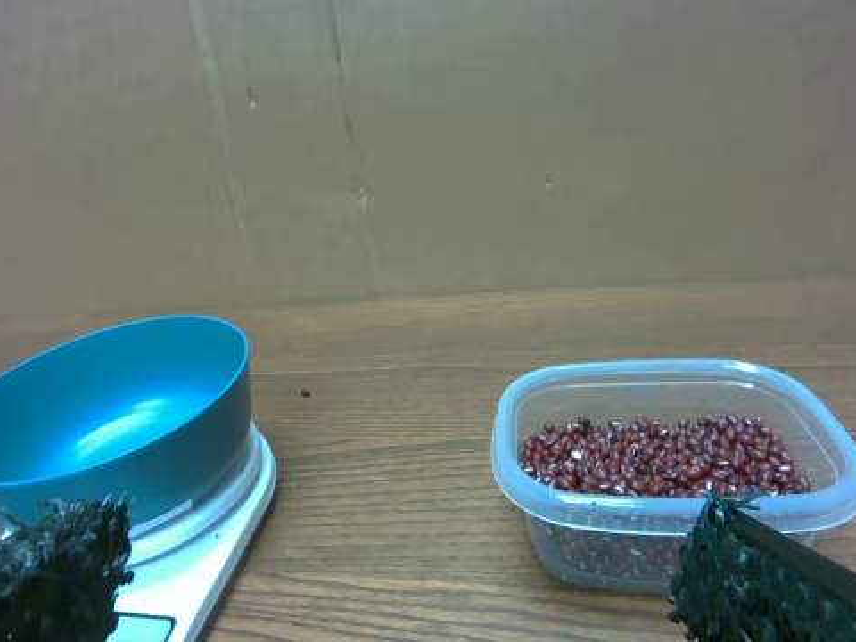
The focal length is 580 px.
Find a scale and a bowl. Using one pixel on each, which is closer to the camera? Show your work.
Scale: pixel (189, 544), depth ≈ 31.1 cm
Bowl: pixel (115, 418), depth ≈ 39.6 cm
Comparison: 31.1 < 39.6
Closer: scale
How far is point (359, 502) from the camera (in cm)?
36.1
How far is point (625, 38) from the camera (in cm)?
50.5
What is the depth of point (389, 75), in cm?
55.1
